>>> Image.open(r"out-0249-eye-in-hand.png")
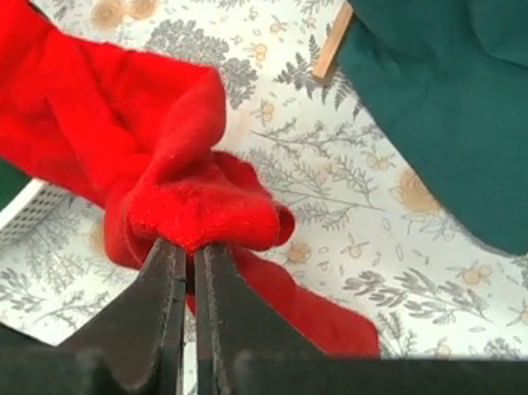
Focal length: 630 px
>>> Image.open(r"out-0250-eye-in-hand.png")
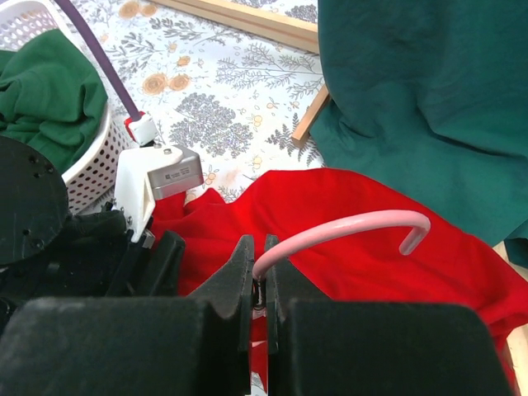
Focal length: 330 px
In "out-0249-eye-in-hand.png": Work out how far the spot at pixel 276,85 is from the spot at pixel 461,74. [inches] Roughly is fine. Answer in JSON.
{"result_in": 6}

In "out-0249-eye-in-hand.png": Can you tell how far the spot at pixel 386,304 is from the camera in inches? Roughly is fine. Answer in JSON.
{"result_in": 20}

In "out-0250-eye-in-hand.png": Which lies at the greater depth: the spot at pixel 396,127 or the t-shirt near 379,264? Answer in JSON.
{"result": "spot at pixel 396,127"}

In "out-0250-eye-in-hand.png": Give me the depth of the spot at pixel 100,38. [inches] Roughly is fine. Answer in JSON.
{"result_in": 21}

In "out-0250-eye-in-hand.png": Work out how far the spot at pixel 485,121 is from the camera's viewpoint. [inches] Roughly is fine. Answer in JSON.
{"result_in": 11}

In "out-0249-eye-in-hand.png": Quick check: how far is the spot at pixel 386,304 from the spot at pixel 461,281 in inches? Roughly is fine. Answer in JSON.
{"result_in": 2}

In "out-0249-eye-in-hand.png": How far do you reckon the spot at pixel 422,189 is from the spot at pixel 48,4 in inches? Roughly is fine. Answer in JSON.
{"result_in": 18}

